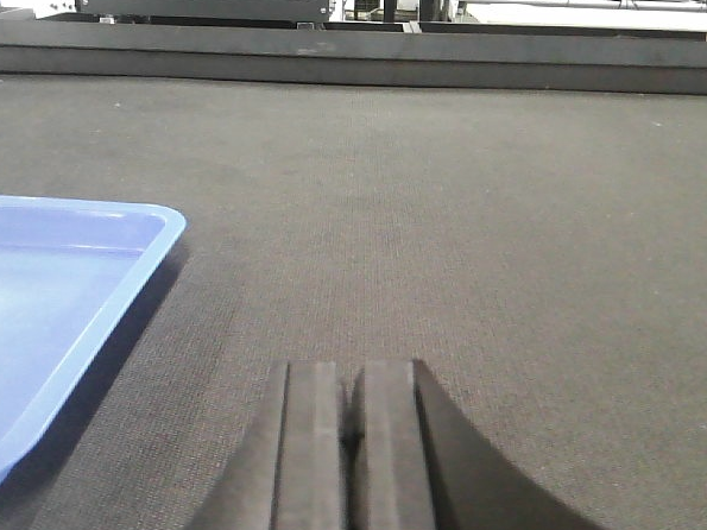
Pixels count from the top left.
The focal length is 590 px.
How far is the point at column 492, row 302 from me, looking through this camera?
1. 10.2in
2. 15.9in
2
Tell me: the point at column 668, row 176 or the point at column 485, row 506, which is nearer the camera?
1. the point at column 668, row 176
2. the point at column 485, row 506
2
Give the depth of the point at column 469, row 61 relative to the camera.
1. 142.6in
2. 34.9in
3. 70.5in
2
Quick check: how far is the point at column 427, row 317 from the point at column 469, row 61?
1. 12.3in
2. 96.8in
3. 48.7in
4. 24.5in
4
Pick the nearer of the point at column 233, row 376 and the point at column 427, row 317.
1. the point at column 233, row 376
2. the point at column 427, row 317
1
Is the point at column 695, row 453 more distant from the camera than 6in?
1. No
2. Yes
2
